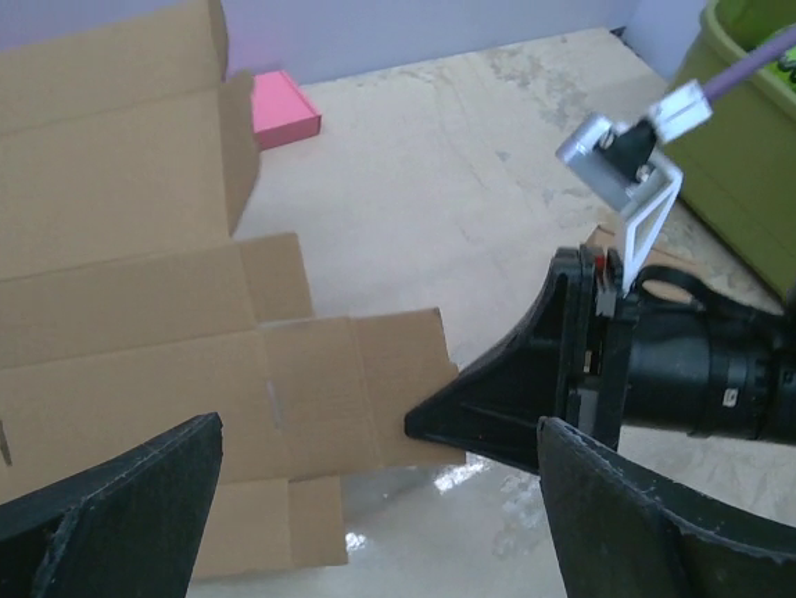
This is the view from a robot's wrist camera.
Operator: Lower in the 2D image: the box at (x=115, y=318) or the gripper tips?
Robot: The gripper tips are lower in the 2D image.
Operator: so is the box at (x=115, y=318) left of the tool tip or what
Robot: Yes
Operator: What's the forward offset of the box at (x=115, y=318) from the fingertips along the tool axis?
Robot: Estimated 11.5 centimeters.
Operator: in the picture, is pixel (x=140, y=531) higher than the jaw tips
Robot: No.
